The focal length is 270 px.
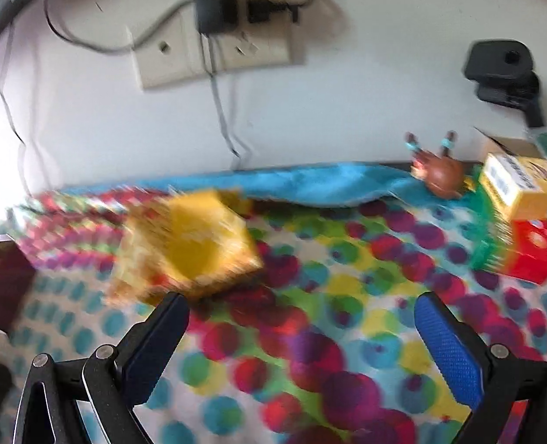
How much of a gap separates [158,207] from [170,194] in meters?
0.065

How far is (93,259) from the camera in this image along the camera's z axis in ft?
0.745

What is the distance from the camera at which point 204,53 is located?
0.223 meters

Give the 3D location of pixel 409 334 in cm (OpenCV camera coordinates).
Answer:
(8.0, 6.9, 13.6)

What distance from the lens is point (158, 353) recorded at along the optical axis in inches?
3.22

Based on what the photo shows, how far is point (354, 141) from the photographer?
0.922 ft

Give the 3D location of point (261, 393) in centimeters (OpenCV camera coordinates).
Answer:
(-0.9, 9.4, 12.6)

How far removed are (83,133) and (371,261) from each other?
38.4 cm

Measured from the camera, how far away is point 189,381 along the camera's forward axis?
13.5cm

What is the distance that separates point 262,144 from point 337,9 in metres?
0.169

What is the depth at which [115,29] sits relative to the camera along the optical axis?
0.662ft

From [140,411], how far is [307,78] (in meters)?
0.310

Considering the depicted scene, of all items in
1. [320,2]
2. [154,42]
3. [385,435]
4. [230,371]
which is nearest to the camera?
[385,435]

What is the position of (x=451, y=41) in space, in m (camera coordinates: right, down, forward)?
(0.182, -0.192, 0.187)

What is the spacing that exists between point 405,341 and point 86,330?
0.766 ft

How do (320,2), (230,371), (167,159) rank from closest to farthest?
(230,371) < (320,2) < (167,159)

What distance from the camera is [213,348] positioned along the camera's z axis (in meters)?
0.151

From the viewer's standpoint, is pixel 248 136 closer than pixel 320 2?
No

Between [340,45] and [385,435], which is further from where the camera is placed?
[340,45]

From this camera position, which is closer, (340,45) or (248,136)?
(340,45)

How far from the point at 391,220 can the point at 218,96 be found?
213 mm

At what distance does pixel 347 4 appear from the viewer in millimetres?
185

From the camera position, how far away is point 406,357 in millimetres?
125
